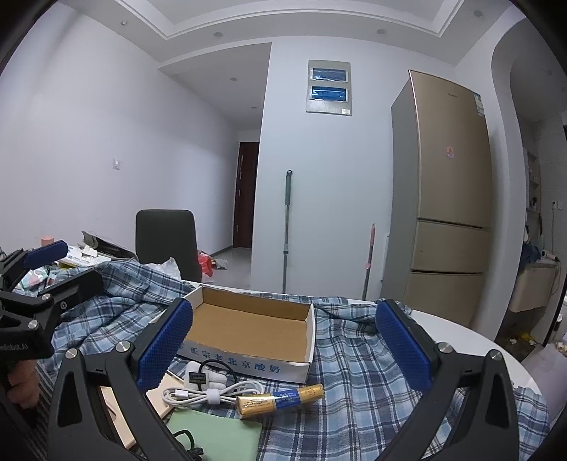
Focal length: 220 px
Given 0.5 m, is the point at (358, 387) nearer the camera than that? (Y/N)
Y.
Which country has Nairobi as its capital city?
Nairobi is the capital of Kenya.
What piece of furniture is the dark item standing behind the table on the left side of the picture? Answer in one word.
Chair
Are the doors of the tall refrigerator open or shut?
The refrigerator's doors are shut.
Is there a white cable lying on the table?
Yes, a white cable is bundled up on the table.
